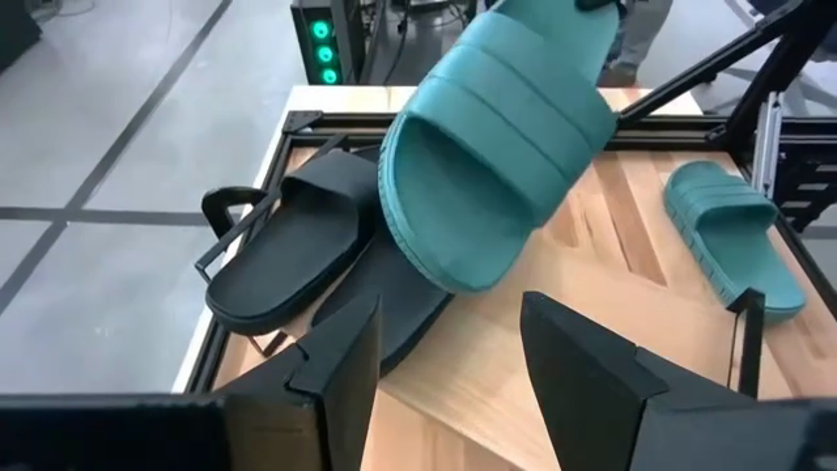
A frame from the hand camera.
**From the wrist camera view, how far is the black slide at pixel (x=306, y=246) from the fingertips, in cm?**
27.8cm

